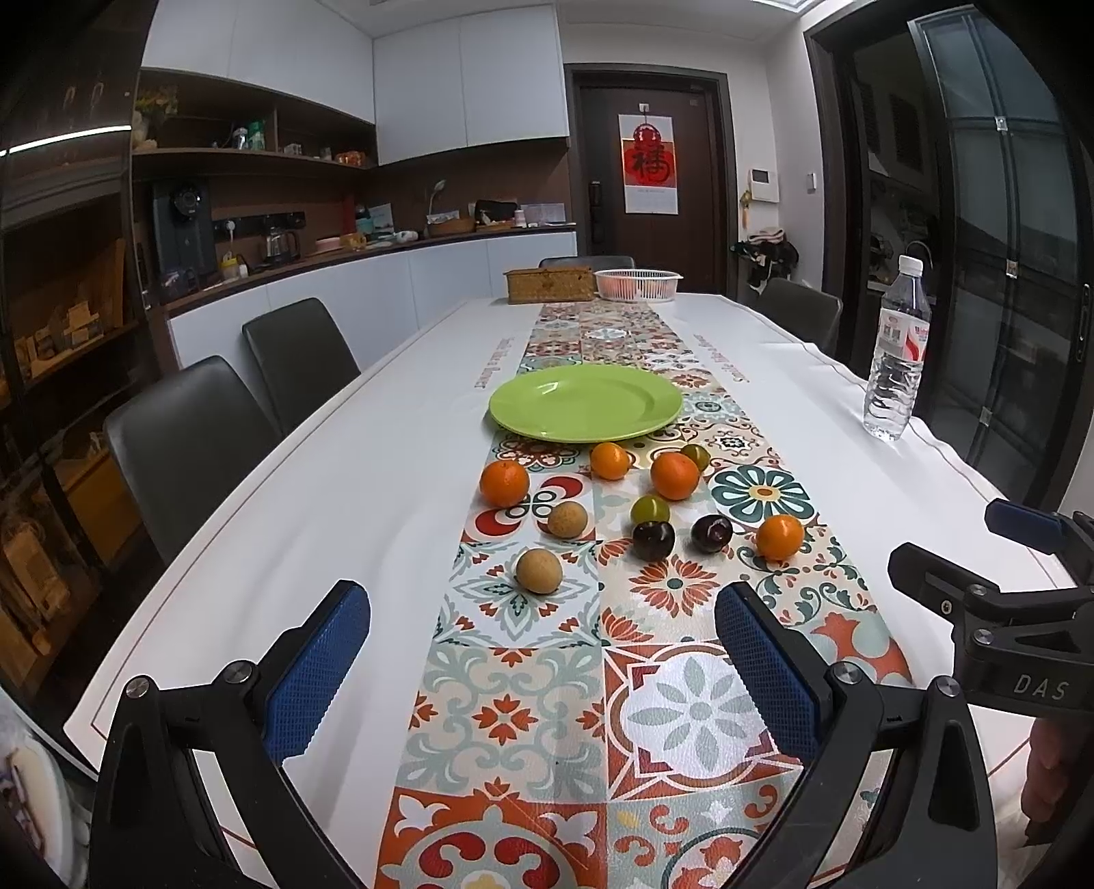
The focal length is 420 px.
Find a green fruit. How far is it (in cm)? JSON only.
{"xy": [647, 507], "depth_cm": 28.3}
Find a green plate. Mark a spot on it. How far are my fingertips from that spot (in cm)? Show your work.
Where the fingertips would meet: at (541, 574), depth ~ 13.1 cm
Green plate: at (571, 403), depth ~ 48.7 cm
Forward = object depth - fingertip depth = 48.7 - 13.1 = 35.6 cm
Right of the fingertips ~ 3.5 cm
Down from the fingertips ~ -10.7 cm
Distance = sqrt(forward**2 + right**2 + down**2) = sqrt(35.6**2 + 3.5**2 + (-10.7)**2) = 37.3 cm
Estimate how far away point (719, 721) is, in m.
0.17
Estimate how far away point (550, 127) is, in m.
1.56
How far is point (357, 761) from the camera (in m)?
0.16
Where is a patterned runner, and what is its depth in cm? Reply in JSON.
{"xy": [586, 739], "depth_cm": 16.8}
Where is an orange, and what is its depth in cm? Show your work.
Location: (674, 476)
Edges: (654, 461), (693, 490)
Apparent size = sqrt((693 - 654)**2 + (490 - 461)**2) = 49 px
Actual size ~ 3.8 cm
Distance from the camera = focal length * actual size / apparent size = 420 * 3.8 / 49 = 32.6 cm
